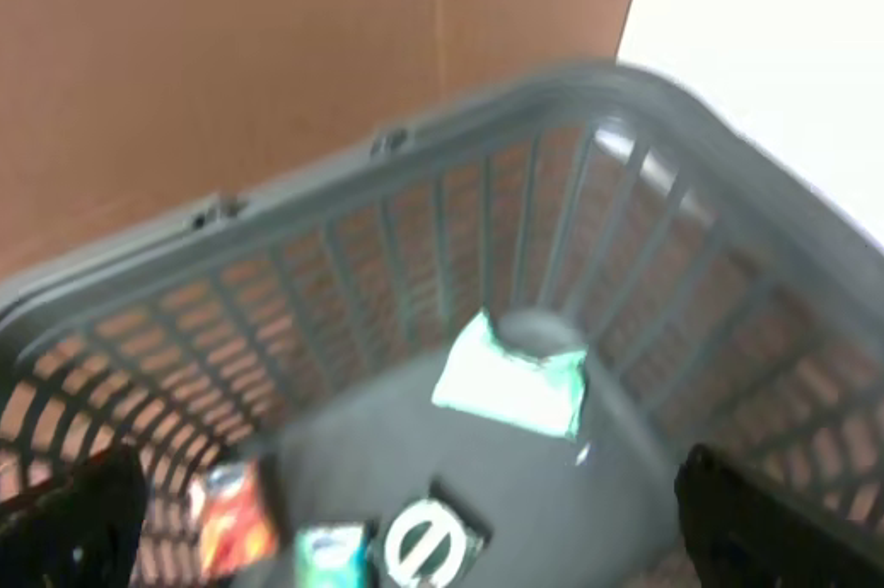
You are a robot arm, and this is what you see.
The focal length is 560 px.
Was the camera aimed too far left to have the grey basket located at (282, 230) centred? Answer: No
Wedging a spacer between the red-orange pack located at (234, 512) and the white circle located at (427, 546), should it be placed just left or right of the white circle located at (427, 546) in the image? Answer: Left
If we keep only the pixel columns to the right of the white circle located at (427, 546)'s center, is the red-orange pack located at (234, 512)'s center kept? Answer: No
